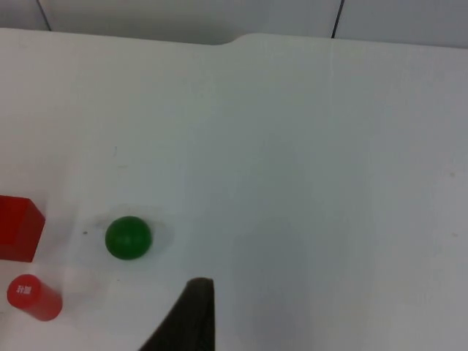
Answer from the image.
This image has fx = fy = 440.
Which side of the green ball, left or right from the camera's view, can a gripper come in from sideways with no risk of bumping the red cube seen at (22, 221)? right
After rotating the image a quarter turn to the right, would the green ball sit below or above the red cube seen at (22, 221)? below
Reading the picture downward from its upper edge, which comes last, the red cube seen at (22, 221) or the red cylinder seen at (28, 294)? the red cylinder
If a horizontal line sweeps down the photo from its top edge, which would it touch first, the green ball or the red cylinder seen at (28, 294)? the green ball
